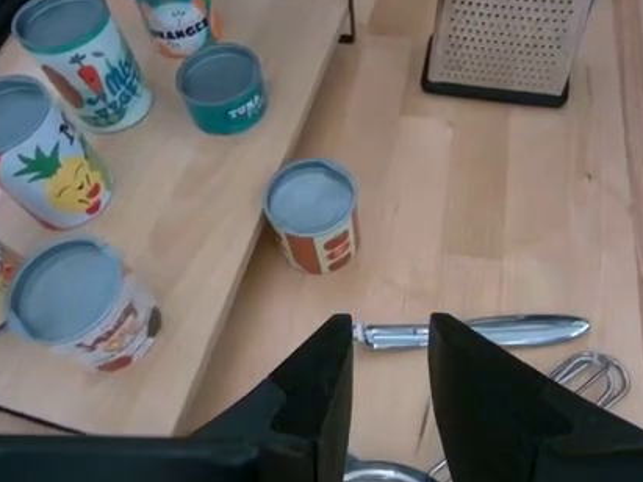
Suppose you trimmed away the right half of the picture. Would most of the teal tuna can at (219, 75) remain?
Yes.

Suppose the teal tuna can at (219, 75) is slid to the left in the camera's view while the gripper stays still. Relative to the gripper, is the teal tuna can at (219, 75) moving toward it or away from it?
Away from it.

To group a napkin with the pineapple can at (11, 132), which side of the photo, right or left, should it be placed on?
Left.

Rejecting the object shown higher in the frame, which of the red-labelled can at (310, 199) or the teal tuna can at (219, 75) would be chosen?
The red-labelled can.

